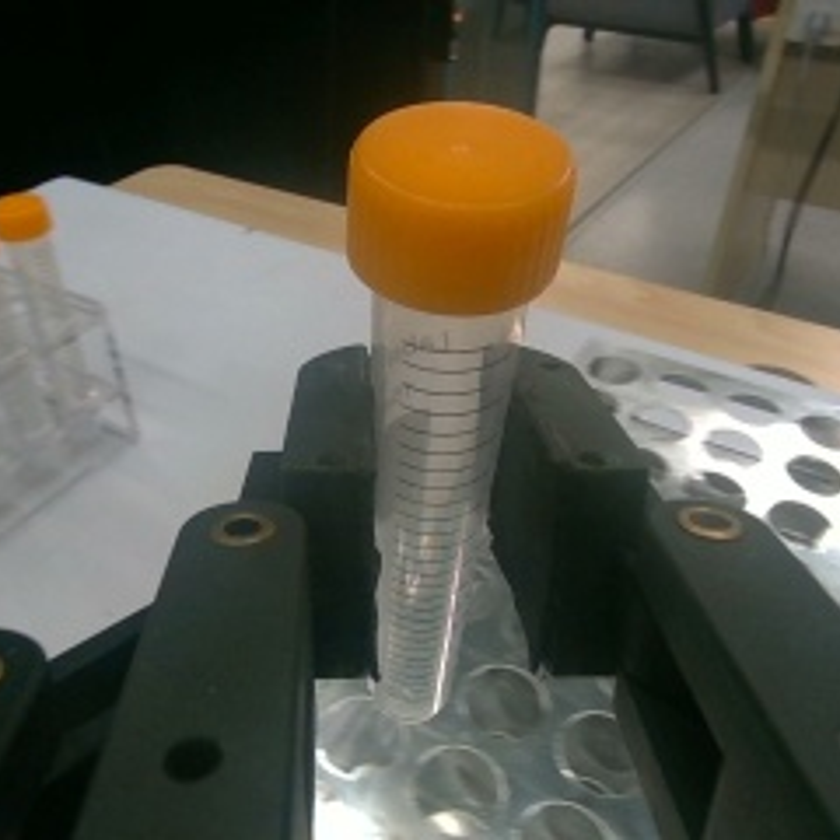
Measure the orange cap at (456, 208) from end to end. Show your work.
Actual size ≈ 1.9 cm
Edges: (348, 208), (568, 208)
Size in pixels = 568 - 348 = 220 px
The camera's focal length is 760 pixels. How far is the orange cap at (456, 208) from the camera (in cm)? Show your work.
Depth = focal length · actual size / size in pixels = 760 · 1.9 / 220 = 6.6 cm
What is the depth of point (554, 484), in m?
0.08
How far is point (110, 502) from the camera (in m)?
0.33
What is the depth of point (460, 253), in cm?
6.5
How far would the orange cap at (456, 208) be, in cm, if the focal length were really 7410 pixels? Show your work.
Depth = focal length · actual size / size in pixels = 7410 · 1.9 / 220 = 64.0 cm
